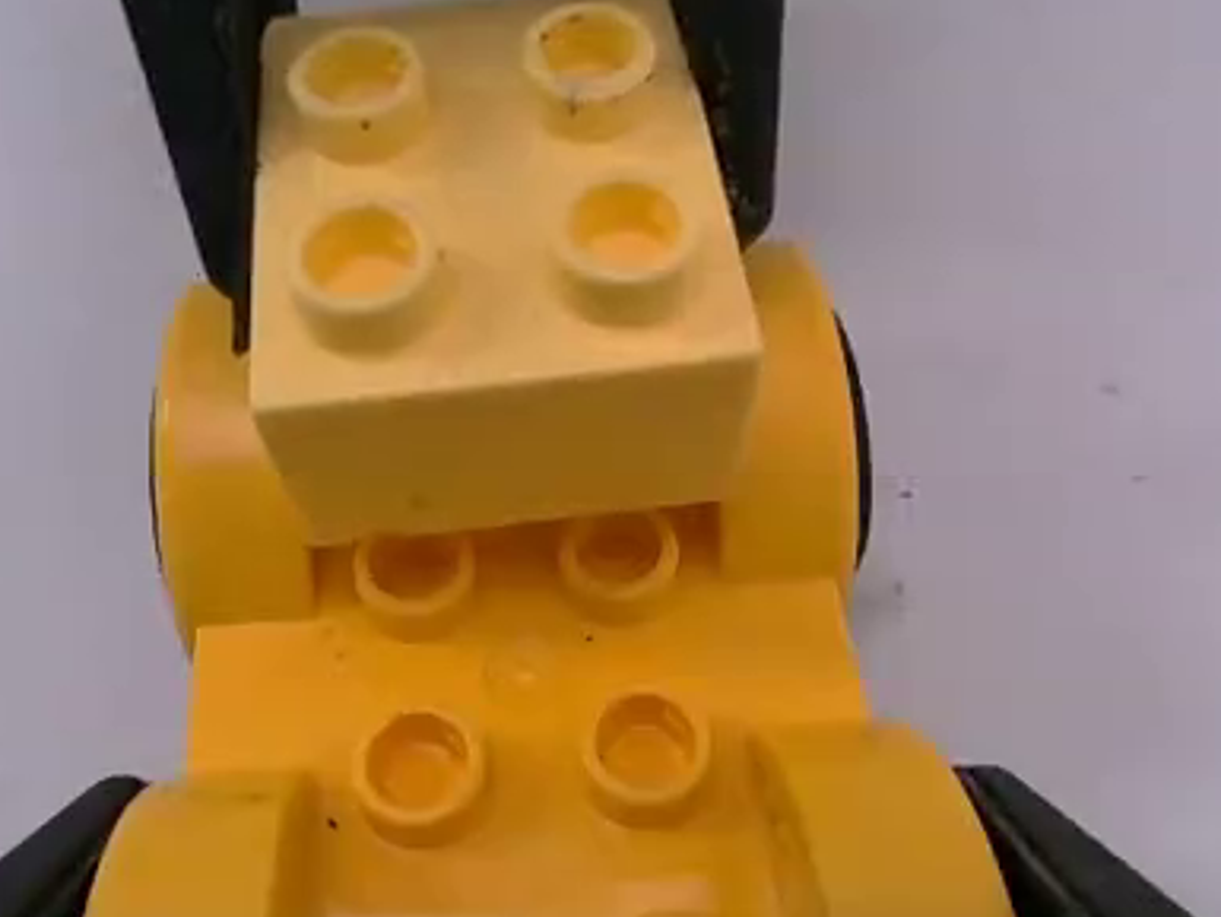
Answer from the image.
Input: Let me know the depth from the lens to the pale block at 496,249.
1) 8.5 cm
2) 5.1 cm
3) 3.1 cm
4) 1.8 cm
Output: 1) 8.5 cm
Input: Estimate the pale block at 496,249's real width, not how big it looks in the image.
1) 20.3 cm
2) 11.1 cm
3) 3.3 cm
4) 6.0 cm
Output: 3) 3.3 cm
